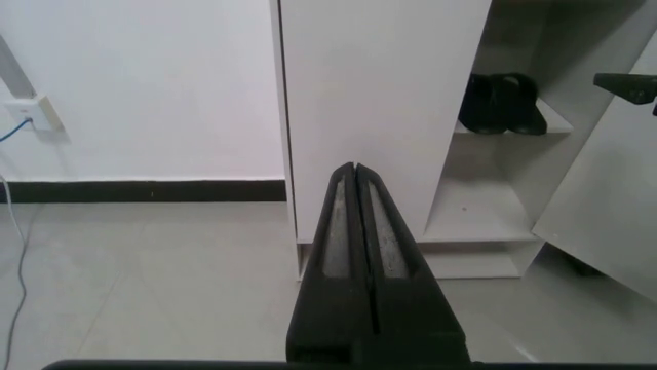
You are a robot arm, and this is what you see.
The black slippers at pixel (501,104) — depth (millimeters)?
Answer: 500
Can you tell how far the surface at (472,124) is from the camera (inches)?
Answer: 18.7
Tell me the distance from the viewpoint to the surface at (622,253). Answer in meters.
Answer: 0.473
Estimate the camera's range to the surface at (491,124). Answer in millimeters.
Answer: 472
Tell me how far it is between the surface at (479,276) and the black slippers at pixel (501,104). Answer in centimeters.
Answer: 33.3
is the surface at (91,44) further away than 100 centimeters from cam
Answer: Nope.
